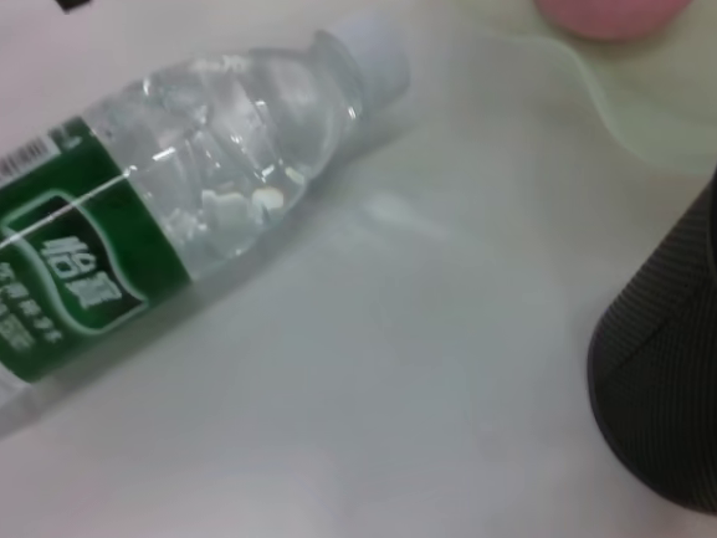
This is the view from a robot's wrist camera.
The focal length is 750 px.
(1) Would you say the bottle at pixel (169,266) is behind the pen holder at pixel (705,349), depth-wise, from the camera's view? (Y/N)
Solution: Y.
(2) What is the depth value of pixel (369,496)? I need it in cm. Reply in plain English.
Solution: From the lens, pixel (369,496) is about 22.3 centimetres away.
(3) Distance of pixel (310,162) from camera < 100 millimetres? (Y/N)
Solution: N.
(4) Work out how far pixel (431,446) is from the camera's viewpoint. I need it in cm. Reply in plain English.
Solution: The distance between the lens and pixel (431,446) is 22.8 centimetres.
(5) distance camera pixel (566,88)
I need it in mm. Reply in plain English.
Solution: Pixel (566,88) appears at a camera distance of 283 millimetres.
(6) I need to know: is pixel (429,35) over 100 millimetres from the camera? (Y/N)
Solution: Y.
